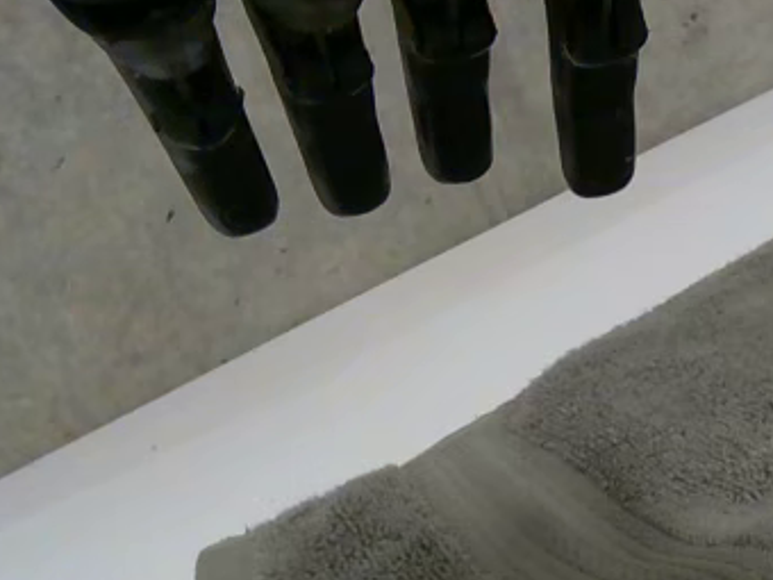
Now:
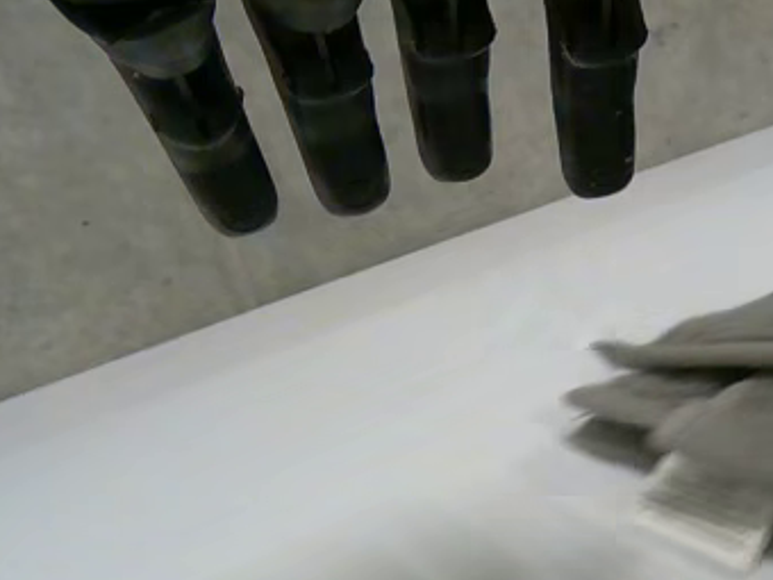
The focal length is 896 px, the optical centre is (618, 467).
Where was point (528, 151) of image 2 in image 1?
[744, 39]
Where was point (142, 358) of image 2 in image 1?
[418, 273]
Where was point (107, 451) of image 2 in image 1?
[427, 352]
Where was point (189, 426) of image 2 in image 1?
[493, 324]
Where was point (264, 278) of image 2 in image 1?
[512, 190]
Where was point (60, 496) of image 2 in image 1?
[402, 392]
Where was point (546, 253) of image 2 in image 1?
out of view
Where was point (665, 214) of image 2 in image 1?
out of view
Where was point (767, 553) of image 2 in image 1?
out of view
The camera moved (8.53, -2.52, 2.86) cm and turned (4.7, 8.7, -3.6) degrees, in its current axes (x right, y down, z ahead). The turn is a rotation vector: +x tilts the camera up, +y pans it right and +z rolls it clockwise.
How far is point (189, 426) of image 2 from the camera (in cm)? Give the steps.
In image 1: (493, 324)
Lens distortion: small
Without the rotation = (493, 324) rotated by (-4.7, -8.7, 3.6) degrees = (360, 383)
Parallax in x = 360 - 189 = 171 px
Pixels from centre = 360 - 618 = -258 px
Depth = (focal length * move right - pixels from centre * move ahead) / parallax = (896 * 8.53 - (-258) * 2.86) / 171 = (7642.88 - (-737.88)) / 171 = 8380.76 / 171 = 49.0 cm
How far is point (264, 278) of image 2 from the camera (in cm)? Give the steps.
In image 1: (512, 190)
Lens distortion: small
Without the rotation = (512, 190) rotated by (-4.7, -8.7, 3.6) degrees = (390, 252)
Parallax in x = 390 - 264 = 126 px
Pixels from centre = 390 - 618 = -228 px
Depth = (focal length * move right - pixels from centre * move ahead) / parallax = (896 * 8.53 - (-228) * 2.86) / 126 = (7642.88 - (-652.08)) / 126 = 8294.96 / 126 = 65.8 cm
